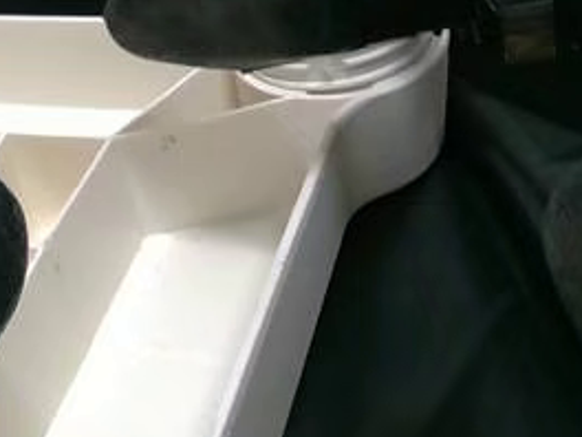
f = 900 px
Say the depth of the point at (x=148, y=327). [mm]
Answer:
205mm.
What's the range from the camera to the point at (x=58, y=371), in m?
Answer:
0.193m.
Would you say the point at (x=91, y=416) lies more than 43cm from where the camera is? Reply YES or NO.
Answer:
NO.
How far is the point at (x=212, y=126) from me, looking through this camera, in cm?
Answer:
20.7cm.
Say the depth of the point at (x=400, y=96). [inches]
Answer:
8.0in.
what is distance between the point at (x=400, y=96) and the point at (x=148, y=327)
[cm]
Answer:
7.8cm.
